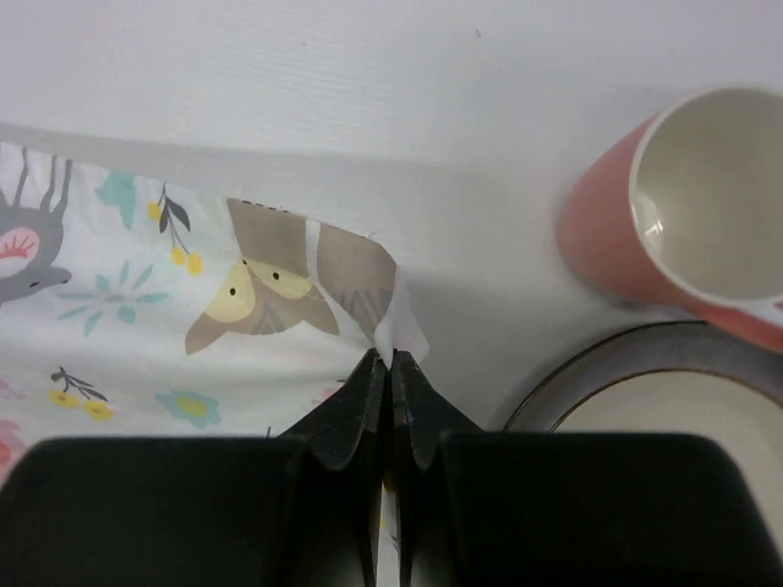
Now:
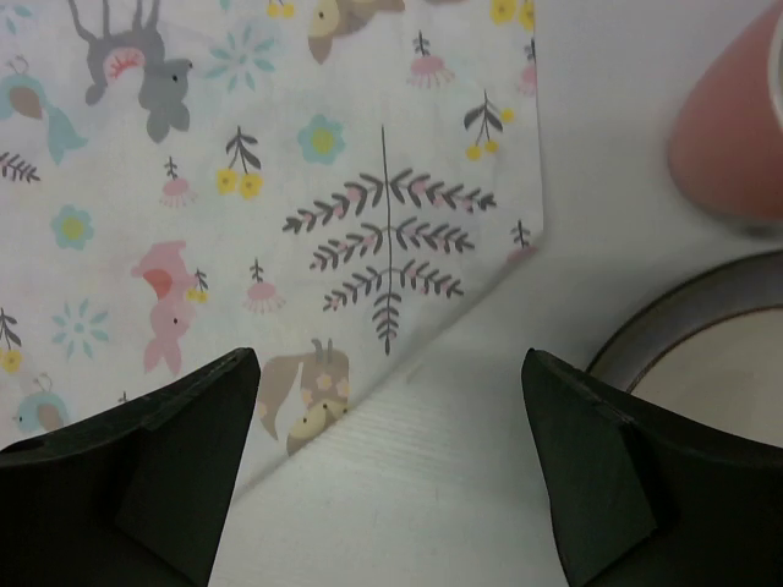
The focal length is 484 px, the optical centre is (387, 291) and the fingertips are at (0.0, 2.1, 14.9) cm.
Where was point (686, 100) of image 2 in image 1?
[570, 191]
